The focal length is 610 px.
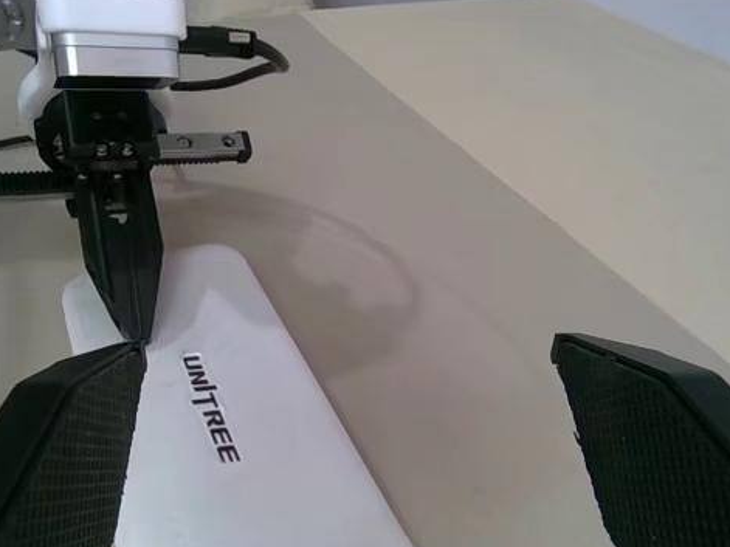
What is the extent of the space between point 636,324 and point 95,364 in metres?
0.323

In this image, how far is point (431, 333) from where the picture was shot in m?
0.310

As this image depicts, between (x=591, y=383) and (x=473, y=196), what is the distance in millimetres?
348

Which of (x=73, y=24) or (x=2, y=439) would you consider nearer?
(x=2, y=439)

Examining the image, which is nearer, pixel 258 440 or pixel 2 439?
pixel 2 439

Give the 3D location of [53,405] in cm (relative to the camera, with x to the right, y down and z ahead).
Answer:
(-3.6, 1.5, 6.7)

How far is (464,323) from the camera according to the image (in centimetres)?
32.1

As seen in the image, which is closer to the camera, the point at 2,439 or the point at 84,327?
the point at 2,439

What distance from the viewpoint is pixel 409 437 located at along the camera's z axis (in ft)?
0.838

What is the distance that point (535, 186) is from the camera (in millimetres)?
454

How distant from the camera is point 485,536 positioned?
22.3cm

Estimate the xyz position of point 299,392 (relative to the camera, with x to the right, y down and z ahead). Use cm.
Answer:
(-2.6, 4.7, 23.8)

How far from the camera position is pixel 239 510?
0.196m

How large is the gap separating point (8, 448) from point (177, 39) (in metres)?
0.203

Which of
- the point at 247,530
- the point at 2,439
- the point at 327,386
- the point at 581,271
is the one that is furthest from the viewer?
the point at 581,271

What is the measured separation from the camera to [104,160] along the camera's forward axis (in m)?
0.237

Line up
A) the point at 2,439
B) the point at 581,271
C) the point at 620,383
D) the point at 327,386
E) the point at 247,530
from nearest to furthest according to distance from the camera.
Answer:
the point at 2,439 → the point at 620,383 → the point at 247,530 → the point at 327,386 → the point at 581,271

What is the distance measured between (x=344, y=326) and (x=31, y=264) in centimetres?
17.2

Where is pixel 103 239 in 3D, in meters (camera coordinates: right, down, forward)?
(-0.106, -0.014, 0.241)

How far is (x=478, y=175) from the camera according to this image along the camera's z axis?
0.457 meters

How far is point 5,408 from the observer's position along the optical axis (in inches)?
2.62

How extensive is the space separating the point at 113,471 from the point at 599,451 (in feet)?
0.226
